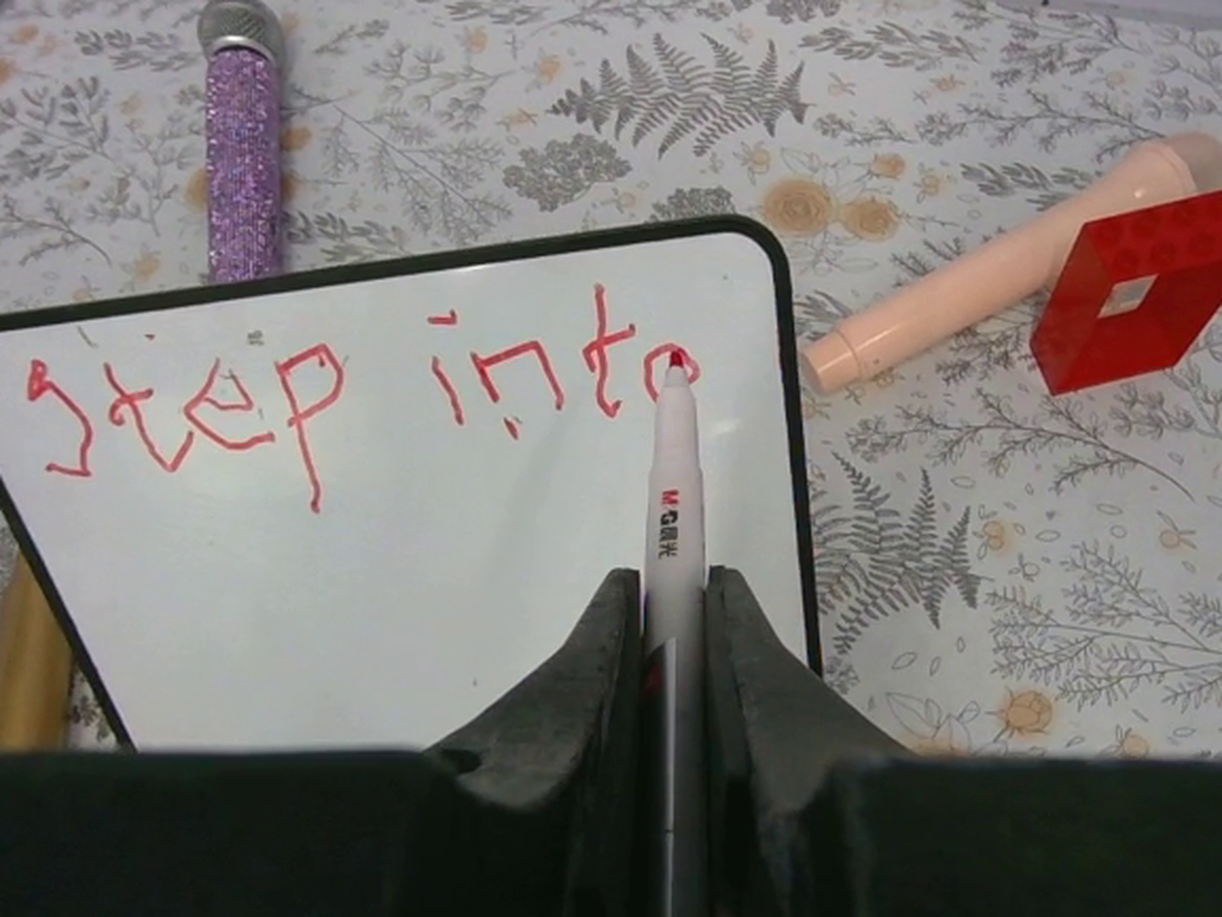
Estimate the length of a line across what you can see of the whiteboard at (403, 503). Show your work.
True size: about 29.6 cm
Edge pixels: (27, 555), (801, 449)
Size in the image = sqrt((801 - 27)^2 + (555 - 449)^2) = 781 px
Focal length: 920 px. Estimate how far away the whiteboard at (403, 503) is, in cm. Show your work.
Distance from the camera = focal length * true size / size in the image = 920 * 29.6 / 781 = 34.9 cm
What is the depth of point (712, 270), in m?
0.30
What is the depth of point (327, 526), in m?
0.34
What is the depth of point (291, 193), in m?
0.56
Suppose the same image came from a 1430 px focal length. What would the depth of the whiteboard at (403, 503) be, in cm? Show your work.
Distance from the camera = focal length * true size / size in the image = 1430 * 29.6 / 781 = 54.2 cm
